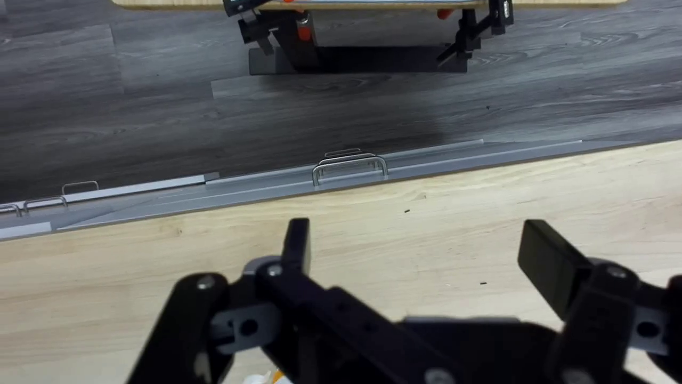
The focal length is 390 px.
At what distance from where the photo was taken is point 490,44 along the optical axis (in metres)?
1.331

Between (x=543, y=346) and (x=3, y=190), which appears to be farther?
(x=3, y=190)

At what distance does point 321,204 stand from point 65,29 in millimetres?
1352

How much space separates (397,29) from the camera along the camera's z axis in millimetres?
1291

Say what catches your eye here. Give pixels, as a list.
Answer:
- mug (278, 377)

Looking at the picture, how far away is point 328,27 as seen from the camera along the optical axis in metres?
1.292

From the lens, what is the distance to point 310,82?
52.47 inches

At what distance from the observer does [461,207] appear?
17.88 inches

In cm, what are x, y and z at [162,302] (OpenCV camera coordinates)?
(-21.4, 12.8, 46.2)

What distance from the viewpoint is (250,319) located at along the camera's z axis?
0.370 ft

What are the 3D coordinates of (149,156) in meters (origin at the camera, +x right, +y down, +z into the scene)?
(-0.670, -0.130, 1.350)

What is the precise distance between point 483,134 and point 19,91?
158.5 centimetres

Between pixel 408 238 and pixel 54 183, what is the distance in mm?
1405

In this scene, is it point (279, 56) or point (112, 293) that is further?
point (279, 56)

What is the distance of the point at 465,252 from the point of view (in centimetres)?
46.1

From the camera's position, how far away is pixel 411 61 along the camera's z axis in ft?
4.118

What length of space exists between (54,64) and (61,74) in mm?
39

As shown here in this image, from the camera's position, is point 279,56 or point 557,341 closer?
point 557,341
